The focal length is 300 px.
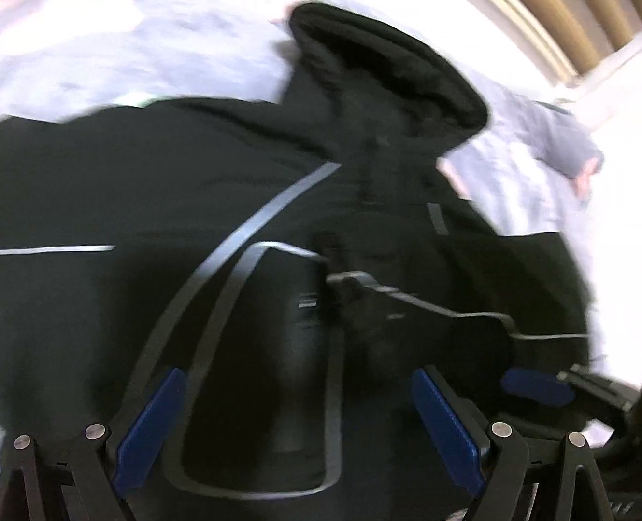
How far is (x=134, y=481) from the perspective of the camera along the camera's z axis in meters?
0.052

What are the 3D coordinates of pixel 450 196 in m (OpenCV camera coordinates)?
(0.148, -0.074, 0.312)

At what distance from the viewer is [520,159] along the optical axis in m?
0.579

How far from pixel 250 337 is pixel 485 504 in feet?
0.507

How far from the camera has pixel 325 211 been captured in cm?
23.6

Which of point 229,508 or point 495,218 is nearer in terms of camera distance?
point 229,508

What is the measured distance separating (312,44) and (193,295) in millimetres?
289

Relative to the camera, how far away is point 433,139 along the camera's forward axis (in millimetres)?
331

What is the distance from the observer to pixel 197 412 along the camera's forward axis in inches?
5.51

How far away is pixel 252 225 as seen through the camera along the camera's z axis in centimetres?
20.1

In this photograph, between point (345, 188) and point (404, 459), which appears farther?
point (345, 188)

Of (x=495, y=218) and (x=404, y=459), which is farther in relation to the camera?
(x=495, y=218)

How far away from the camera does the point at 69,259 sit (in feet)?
0.429

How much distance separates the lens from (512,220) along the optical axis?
1.504 ft

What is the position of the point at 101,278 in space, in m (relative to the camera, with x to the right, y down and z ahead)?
(-0.127, 0.008, 0.139)

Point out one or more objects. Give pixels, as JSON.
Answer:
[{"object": "floral bedspread", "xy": [123, 41]}]

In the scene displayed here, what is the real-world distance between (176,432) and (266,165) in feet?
0.648

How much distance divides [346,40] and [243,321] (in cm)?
31.1
